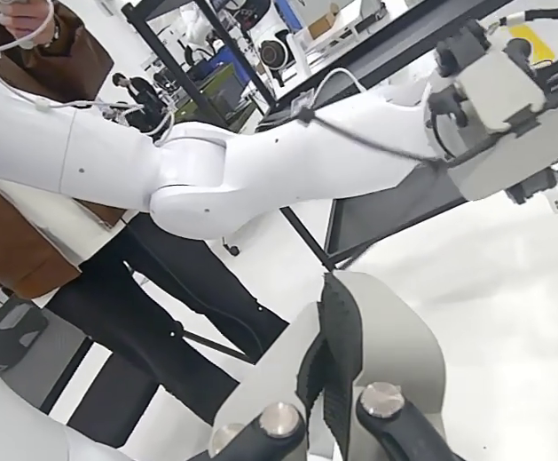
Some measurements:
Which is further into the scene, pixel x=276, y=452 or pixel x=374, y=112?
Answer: Pixel x=374, y=112.
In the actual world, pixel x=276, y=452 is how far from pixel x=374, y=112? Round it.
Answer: 0.33 m.
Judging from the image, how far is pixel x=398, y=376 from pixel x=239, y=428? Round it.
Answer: 0.03 m.
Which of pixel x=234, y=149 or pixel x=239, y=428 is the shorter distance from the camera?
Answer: Pixel x=239, y=428.
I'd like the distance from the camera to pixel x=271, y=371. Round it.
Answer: 0.10 m.
